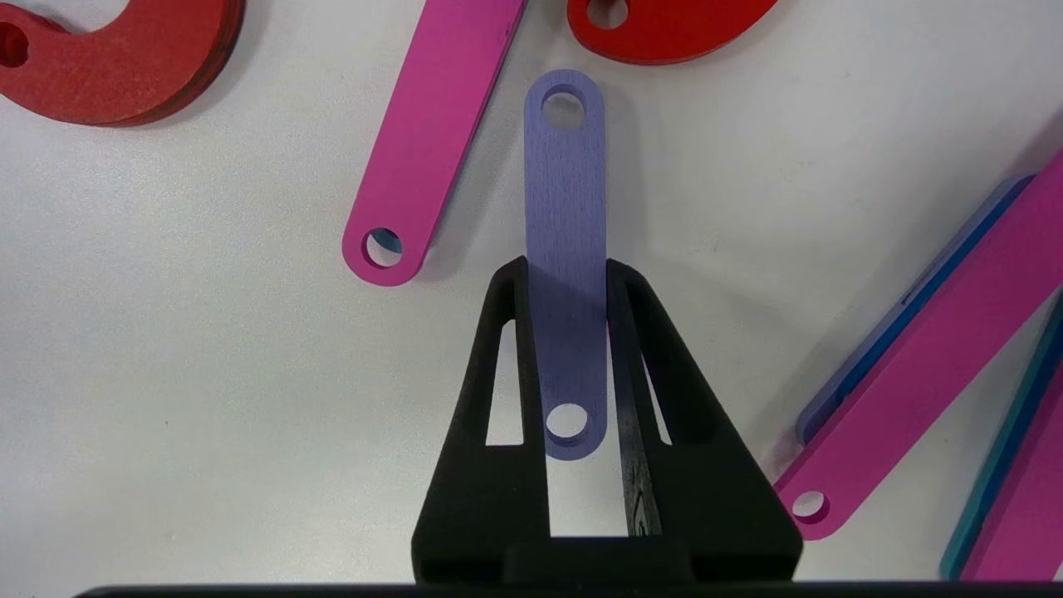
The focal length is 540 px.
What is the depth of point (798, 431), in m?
0.146
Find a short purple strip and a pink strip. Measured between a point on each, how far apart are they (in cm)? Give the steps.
Short purple strip: at (564, 183), depth ≈ 11.6 cm
Pink strip: at (441, 125), depth ≈ 12.2 cm
Offset in the image plane ≈ 3.1 cm
Depth offset = 12.2 − 11.6 = 0.6 cm
Total distance = √(offset in the image plane² + depth offset²) = √(3.1² + 0.6²) = 3.2 cm
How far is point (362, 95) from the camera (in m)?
0.130
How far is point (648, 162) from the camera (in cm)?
13.3
